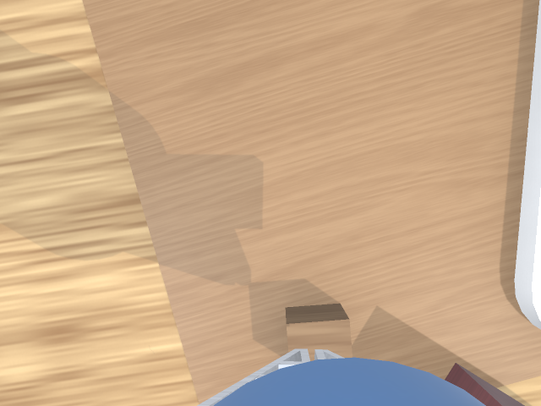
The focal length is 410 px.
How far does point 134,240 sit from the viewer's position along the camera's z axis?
17.2cm

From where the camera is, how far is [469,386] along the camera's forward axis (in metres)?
0.152

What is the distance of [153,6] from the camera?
170mm

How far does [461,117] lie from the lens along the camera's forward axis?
0.548 ft

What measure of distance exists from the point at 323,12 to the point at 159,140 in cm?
8.6

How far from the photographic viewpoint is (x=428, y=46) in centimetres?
16.7

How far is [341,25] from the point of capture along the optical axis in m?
0.168

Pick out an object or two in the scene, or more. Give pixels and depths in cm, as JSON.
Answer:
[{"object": "cube", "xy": [319, 329], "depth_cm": 14.6}]

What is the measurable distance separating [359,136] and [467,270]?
70 mm

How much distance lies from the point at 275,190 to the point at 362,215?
0.037 meters

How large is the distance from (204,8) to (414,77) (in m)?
0.091

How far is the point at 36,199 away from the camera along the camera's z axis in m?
0.172

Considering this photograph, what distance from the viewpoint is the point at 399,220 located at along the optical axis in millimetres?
168

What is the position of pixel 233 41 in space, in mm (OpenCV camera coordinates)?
(-15, -67, 169)

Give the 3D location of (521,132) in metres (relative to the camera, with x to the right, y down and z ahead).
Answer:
(0.102, -0.029, 0.167)
